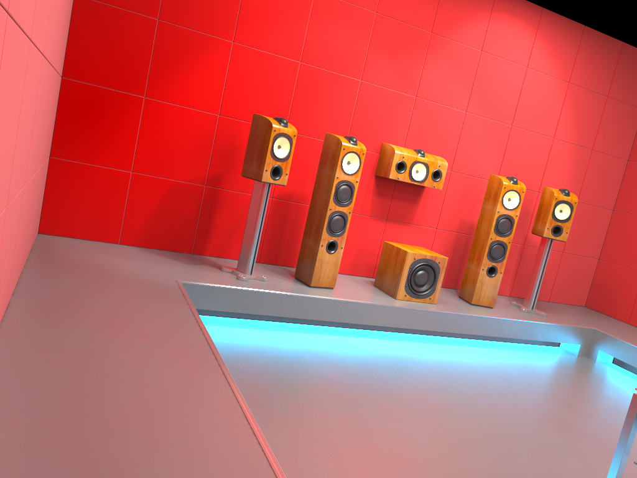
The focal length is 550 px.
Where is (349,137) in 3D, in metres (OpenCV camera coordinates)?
(0.21, -0.68, 3.67)

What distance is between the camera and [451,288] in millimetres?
4905

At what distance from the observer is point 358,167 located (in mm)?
3713

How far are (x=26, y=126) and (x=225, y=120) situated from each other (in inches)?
81.0

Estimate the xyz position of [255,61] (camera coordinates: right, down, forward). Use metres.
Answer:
(-0.44, -1.23, 3.84)

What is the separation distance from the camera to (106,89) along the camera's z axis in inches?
139

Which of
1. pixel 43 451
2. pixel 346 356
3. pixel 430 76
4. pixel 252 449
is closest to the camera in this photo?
pixel 43 451

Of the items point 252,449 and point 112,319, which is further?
point 112,319

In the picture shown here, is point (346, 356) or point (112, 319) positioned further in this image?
point (346, 356)

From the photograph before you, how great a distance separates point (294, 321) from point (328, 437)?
1.48m

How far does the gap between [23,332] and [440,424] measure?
6.10 feet

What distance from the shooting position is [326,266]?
3765mm

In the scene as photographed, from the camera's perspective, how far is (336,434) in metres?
2.31

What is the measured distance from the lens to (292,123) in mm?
4033

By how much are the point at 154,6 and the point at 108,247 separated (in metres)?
1.58

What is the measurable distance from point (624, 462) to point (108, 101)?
3343 mm

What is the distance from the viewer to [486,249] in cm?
431

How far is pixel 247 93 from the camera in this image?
152 inches

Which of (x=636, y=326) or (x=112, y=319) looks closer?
(x=112, y=319)

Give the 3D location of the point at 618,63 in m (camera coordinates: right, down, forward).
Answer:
(2.76, -1.61, 5.08)

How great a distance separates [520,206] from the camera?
430cm

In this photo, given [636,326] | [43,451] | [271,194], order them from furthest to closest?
[636,326]
[271,194]
[43,451]

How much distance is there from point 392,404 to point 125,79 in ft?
8.46
